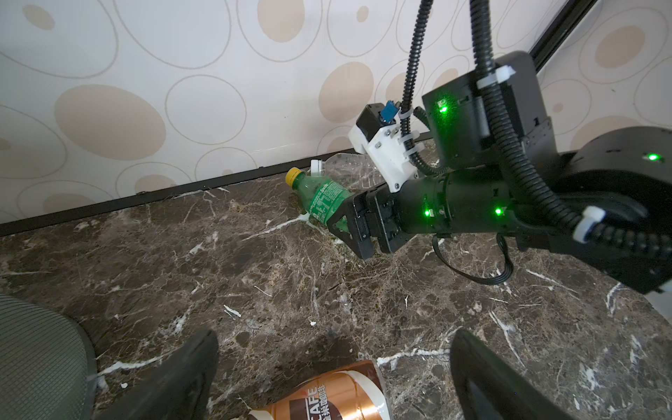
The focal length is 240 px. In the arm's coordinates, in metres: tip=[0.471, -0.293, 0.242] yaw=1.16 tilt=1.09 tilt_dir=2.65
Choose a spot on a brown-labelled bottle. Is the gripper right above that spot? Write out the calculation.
Brown-labelled bottle: pixel (327, 396)
Spot straight below the gripper: (304, 374)
Gap right in the picture ≈ 0.020 m
Gap up in the picture ≈ -0.019 m
Picture right, in the arm's axes = (cos(yaw), sin(yaw)) = (cos(1.16), sin(1.16)) = (0.399, 0.917)
Picture up, in the arm's axes = (-sin(yaw), cos(yaw)) = (-0.917, 0.399)
Move = gap right × picture right + gap up × picture up = 0.020 × (0.399, 0.917) + (-0.019) × (-0.917, 0.399) = (0.025, 0.011) m
Goal = tip + move = (0.471, -0.293) + (0.025, 0.011) = (0.496, -0.282) m
Length of the move = √(0.025² + 0.011²) = 0.027 m
Lined up (within 0.02 m)? 0.027 ≥ 0.02, so no
